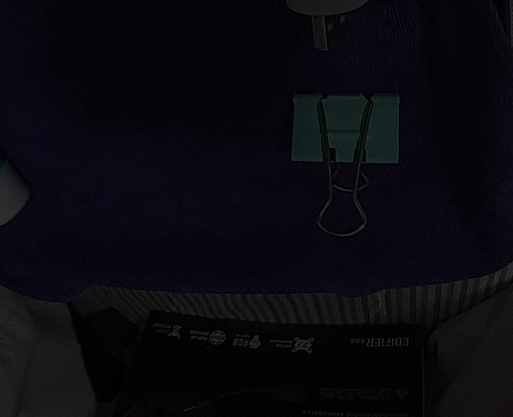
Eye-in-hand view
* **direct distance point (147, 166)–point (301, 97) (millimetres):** 93
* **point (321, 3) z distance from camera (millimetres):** 100
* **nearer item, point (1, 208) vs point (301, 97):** point (301, 97)
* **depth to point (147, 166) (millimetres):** 222
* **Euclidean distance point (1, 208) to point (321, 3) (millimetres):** 225
